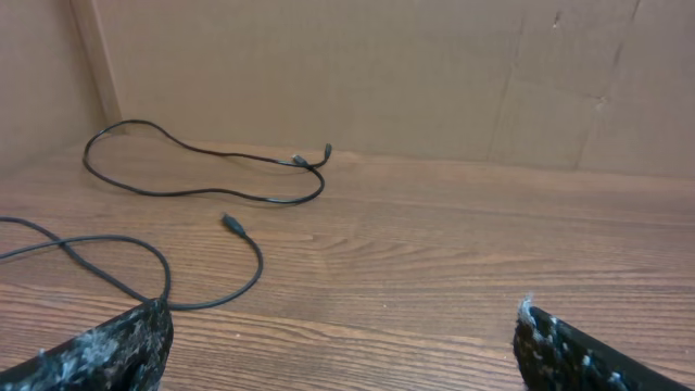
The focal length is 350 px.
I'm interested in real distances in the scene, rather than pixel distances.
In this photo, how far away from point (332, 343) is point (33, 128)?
598 millimetres

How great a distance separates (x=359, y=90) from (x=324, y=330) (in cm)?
40.6

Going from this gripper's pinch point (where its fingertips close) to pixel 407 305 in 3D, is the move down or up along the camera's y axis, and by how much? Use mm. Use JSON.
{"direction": "down", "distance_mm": 66}

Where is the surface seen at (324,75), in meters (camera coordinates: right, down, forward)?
(-0.041, -0.197, 0.574)

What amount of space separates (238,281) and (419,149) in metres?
0.394

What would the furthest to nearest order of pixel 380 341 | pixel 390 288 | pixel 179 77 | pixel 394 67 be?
pixel 179 77 → pixel 394 67 → pixel 390 288 → pixel 380 341

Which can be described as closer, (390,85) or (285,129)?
(390,85)

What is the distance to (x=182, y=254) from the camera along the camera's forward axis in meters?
0.373

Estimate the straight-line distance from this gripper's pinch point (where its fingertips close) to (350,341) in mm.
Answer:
210

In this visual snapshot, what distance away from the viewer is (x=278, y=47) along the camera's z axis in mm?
561

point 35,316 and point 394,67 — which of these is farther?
point 394,67

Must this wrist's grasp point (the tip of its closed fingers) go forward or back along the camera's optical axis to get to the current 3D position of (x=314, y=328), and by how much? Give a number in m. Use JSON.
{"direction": "forward", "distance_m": 0.201}

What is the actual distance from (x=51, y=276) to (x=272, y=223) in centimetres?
22.0

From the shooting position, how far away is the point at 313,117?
61.2 centimetres

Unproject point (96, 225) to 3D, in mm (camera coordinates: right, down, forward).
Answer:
(-299, 34, 413)

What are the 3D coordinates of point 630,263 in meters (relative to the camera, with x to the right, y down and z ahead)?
(0.310, 0.074, 0.384)

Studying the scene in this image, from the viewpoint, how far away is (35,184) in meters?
0.492

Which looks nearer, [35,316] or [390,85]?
[35,316]

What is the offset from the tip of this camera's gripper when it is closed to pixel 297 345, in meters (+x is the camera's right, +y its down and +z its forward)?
(-0.041, 0.086, 0.186)

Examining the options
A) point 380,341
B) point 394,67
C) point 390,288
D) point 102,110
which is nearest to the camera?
point 380,341

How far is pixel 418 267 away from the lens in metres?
0.368

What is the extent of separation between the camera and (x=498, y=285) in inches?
13.75

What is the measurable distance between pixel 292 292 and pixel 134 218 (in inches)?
9.44

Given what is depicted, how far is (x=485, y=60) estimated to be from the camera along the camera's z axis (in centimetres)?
53.5

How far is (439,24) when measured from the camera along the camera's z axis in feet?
1.701

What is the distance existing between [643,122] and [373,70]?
0.435m

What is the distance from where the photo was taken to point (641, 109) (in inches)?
21.32
